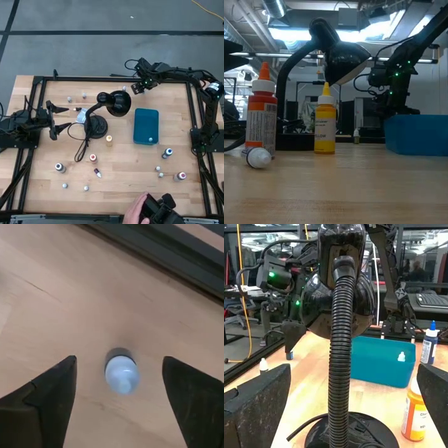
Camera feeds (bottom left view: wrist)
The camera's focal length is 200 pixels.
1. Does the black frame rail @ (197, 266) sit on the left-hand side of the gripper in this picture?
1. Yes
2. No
2
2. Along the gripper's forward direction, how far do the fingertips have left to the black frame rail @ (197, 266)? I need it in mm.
28mm
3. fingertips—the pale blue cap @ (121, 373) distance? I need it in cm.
1.0cm
